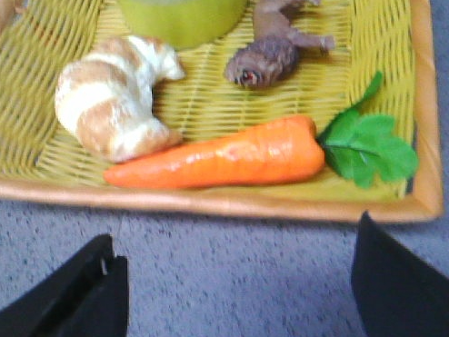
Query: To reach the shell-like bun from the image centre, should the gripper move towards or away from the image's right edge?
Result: away from
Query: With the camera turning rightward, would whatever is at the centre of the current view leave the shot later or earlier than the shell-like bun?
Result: later
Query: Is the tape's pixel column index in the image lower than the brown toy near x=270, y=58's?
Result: yes
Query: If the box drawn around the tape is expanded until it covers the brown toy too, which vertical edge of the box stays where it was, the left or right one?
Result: left
